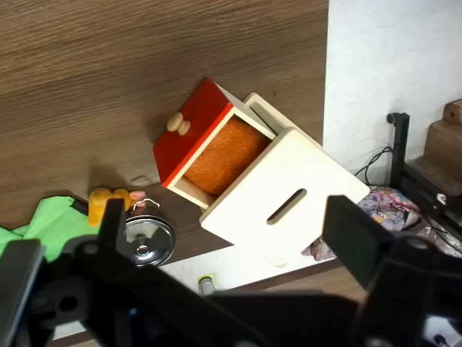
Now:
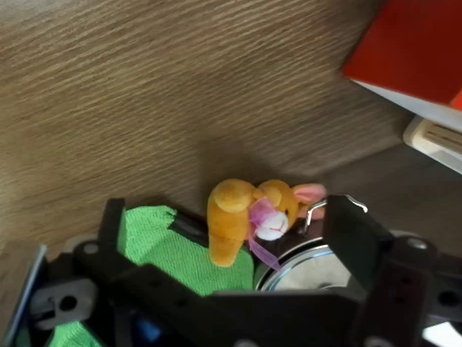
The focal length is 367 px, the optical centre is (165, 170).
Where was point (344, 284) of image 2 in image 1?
[150, 236]
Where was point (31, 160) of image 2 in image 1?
[1, 171]
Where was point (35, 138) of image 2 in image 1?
[4, 161]
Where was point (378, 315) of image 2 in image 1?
on the gripper
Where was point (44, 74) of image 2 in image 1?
[12, 134]
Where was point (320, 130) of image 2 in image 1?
[144, 168]
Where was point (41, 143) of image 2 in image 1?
[7, 164]
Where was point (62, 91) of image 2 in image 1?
[20, 142]
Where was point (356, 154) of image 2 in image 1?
hidden
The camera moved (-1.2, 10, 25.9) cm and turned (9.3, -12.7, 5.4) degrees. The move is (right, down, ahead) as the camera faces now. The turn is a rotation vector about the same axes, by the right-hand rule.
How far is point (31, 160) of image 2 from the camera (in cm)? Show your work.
In image 1: (1, 171)
Lens distortion: small
With the camera's turn undone = (1, 171) rotated by (-9.3, 12.7, -5.4) degrees = (93, 240)
Shift in y = 240 - 160 = 80 px
Pixels from centre = 240 - 170 = 70 px
Depth = (focal length * move down - pixels from centre * move ahead) / shift = (367 * 10 - 70 * 25.9) / 80 = (3670 - 1813) / 80 = 1857 / 80 = 23.2 cm
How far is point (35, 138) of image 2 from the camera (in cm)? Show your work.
In image 1: (4, 161)
Lens distortion: small
With the camera's turn undone = (4, 161) rotated by (-9.3, 12.7, -5.4) degrees = (95, 230)
Shift in y = 230 - 138 = 92 px
Pixels from centre = 230 - 170 = 60 px
Depth = (focal length * move down - pixels from centre * move ahead) / shift = (367 * 10 - 60 * 25.9) / 92 = (3670 - 1554) / 92 = 2116 / 92 = 23.0 cm
